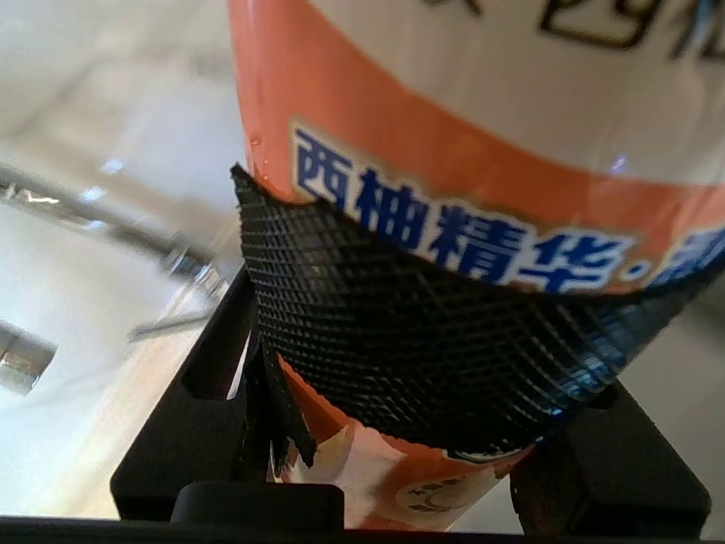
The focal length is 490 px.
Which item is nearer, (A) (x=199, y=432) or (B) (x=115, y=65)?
(A) (x=199, y=432)

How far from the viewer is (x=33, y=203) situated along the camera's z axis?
0.333 meters

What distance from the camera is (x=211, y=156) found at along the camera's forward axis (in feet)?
1.548

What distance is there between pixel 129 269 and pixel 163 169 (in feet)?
0.373

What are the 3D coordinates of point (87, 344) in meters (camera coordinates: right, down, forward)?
(-0.298, 0.079, 0.510)

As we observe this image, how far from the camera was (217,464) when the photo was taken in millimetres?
74

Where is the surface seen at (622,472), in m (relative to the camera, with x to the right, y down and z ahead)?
(0.040, 0.031, 0.076)

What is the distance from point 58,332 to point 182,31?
320mm

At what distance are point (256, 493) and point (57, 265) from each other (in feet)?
1.566

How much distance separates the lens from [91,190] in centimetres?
42.6

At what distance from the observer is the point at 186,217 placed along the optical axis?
49.0 cm

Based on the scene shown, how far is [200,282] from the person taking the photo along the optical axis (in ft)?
1.464

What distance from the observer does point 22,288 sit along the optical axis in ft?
1.457

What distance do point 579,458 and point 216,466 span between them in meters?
0.057

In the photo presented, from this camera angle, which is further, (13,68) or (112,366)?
(112,366)

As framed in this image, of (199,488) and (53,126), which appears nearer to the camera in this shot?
(199,488)

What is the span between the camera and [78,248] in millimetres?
454

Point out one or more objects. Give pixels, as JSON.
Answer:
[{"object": "yellow detergent bottle", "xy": [501, 136]}]
